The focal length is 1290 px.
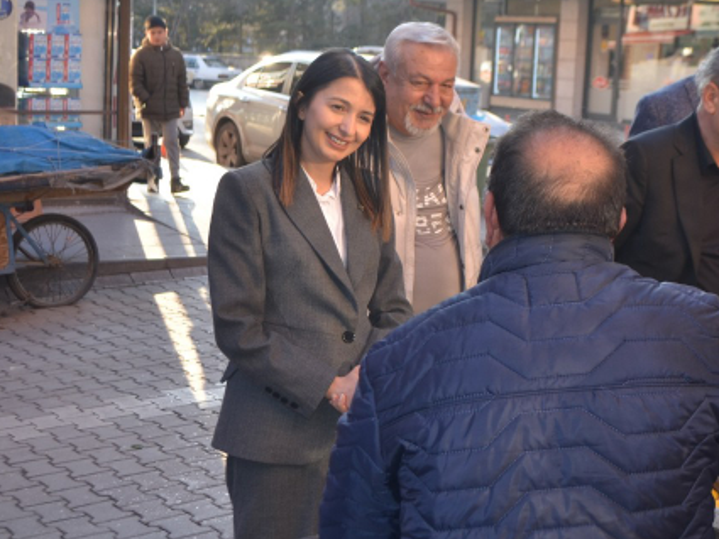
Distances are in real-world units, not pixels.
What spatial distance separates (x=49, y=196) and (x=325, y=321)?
6.12 meters

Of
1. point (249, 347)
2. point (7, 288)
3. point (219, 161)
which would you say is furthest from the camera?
point (219, 161)

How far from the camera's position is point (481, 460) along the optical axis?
6.61ft

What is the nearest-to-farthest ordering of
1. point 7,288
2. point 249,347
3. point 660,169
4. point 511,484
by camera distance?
1. point 511,484
2. point 249,347
3. point 660,169
4. point 7,288

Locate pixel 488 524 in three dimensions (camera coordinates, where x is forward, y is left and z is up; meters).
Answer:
(2.00, -0.20, -0.40)

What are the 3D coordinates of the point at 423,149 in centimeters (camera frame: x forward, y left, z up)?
(434, -22, 41)

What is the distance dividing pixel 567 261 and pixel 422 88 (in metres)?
2.10

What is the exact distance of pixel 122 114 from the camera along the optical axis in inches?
534

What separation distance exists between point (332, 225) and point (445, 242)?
0.83 metres

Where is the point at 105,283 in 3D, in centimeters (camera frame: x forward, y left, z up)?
(1070, 206, -11)

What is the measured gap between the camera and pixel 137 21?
187 ft

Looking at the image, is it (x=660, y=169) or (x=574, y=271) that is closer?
(x=574, y=271)

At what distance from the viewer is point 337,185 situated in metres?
3.66

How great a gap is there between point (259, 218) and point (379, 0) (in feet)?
194

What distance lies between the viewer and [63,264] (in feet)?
32.1

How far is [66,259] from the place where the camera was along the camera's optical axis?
9840 mm

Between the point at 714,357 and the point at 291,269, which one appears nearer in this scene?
the point at 714,357

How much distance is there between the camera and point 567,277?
2.10 m

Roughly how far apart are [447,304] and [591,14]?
31.5 meters

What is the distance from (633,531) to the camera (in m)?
2.00

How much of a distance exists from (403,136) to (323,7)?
199 ft

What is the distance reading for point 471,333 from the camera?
2.09 m

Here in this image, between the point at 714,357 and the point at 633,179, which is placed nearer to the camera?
the point at 714,357
